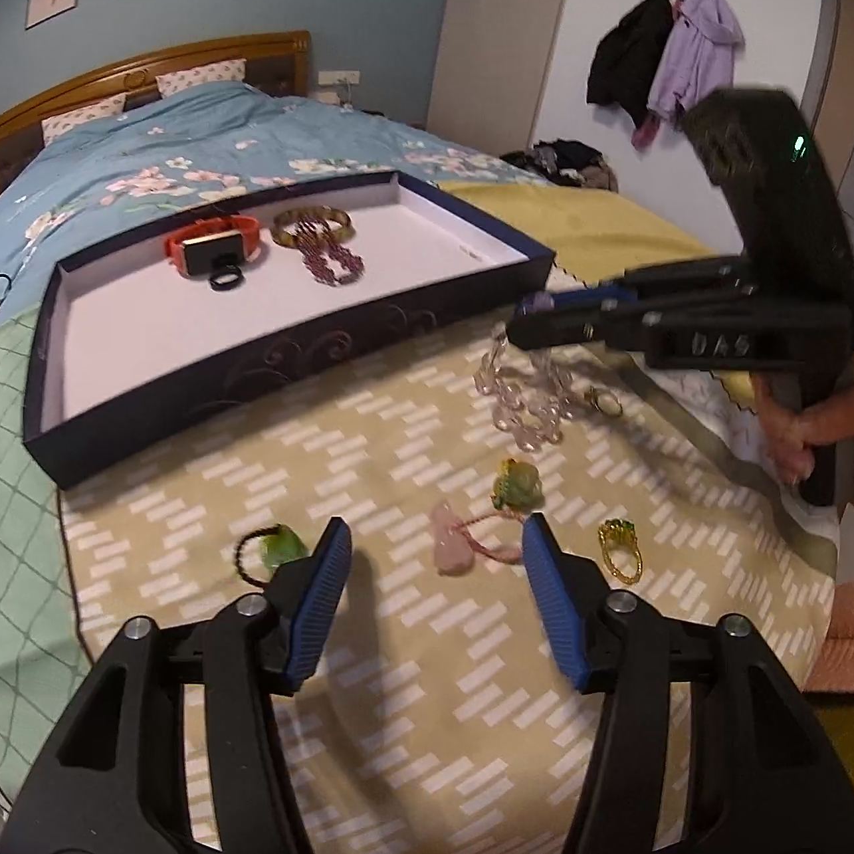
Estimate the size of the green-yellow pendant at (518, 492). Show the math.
Actual size ≈ 2.0 cm
Edges: (515, 513), (523, 461)
Apparent size = √((523 - 515)² + (513 - 461)²) = 53 px
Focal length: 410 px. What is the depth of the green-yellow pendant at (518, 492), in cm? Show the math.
Depth = focal length × actual size / apparent size = 410 × 2.0 / 53 = 15.5 cm
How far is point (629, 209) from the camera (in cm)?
47.0
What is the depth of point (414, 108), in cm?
209.9
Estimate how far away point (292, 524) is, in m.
0.13
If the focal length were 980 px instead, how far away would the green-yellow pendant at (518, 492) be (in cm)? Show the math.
Depth = focal length × actual size / apparent size = 980 × 2.0 / 53 = 37.0 cm
